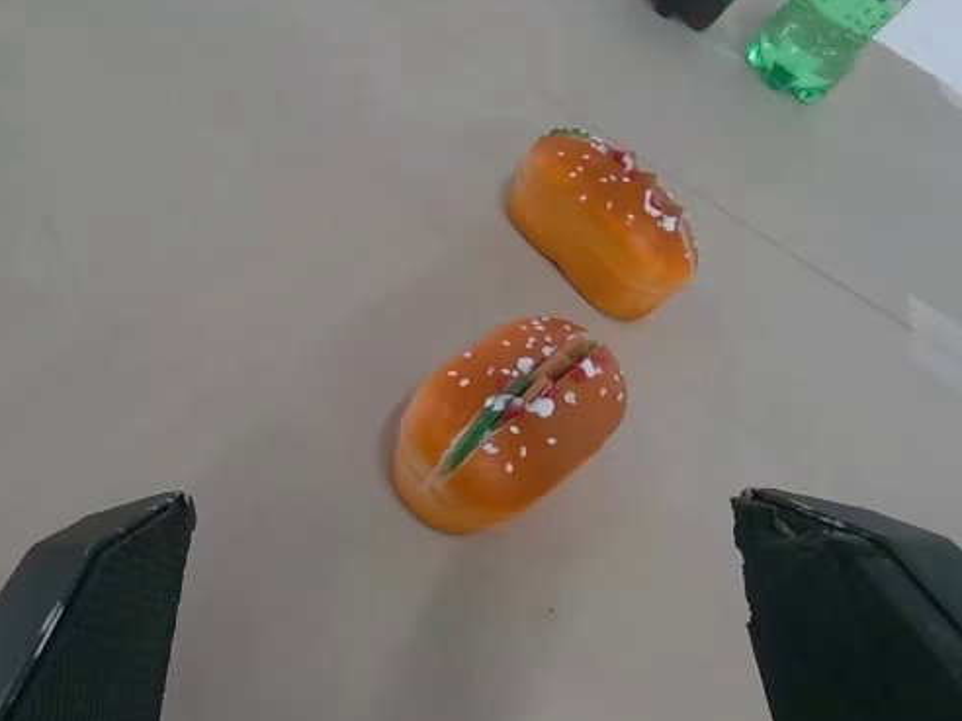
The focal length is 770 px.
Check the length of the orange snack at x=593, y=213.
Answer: It's 7.0 centimetres long.
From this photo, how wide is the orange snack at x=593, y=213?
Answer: Roughly 4.3 centimetres.
